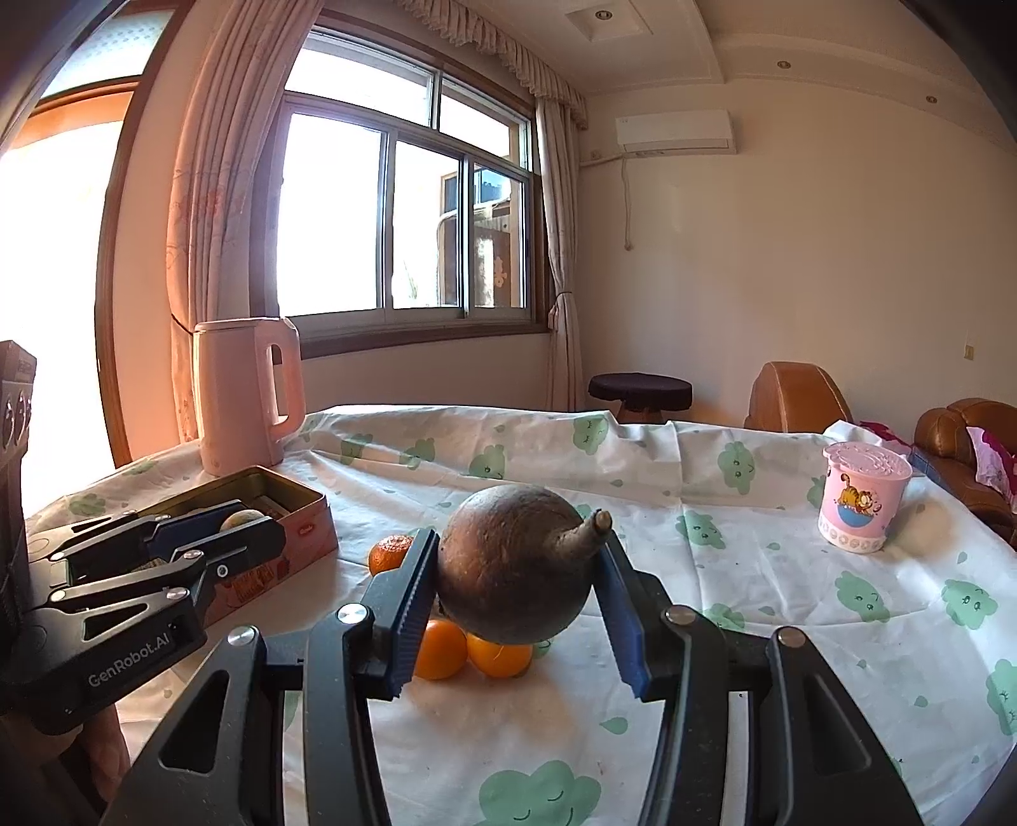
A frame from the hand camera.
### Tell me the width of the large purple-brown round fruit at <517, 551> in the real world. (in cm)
roughly 4.3 cm

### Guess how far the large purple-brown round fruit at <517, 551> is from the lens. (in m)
roughly 0.095 m

